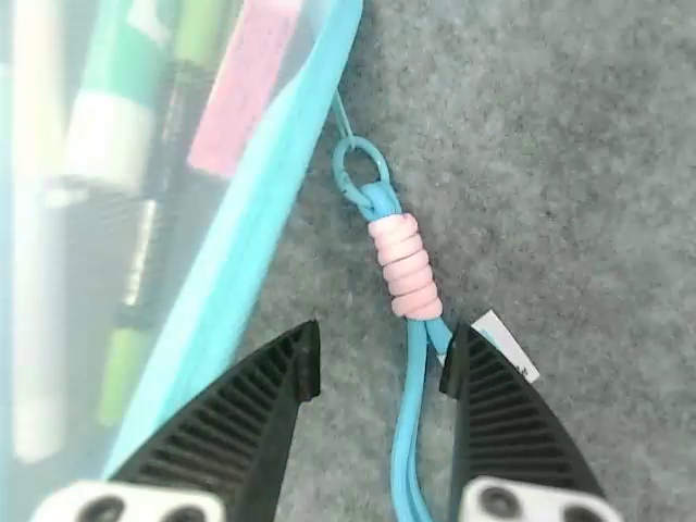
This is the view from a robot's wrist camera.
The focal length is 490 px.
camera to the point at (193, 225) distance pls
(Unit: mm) 152 mm
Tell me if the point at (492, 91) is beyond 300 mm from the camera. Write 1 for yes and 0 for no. 0
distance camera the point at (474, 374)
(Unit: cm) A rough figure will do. 11 cm
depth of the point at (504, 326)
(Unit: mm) 171 mm
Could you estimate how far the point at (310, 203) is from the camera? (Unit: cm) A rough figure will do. 16 cm
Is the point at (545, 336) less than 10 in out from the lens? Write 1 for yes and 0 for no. 1
